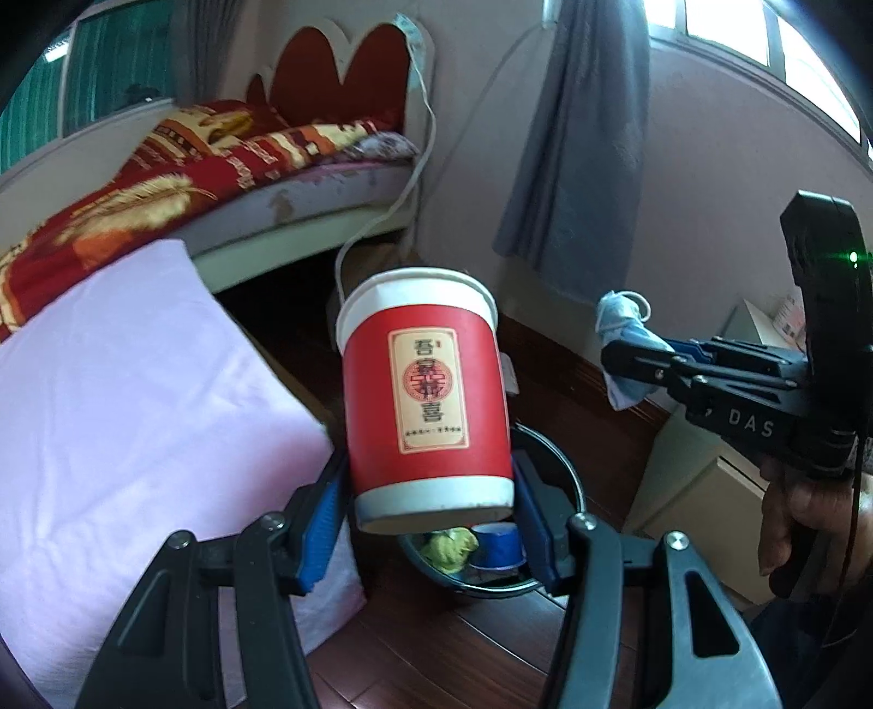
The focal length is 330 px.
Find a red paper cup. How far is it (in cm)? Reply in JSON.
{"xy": [423, 380], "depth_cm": 9.6}
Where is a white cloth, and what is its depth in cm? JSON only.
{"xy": [143, 419], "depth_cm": 15.6}
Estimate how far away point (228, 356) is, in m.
0.204
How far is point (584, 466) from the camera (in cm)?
68.6
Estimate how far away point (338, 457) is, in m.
0.105
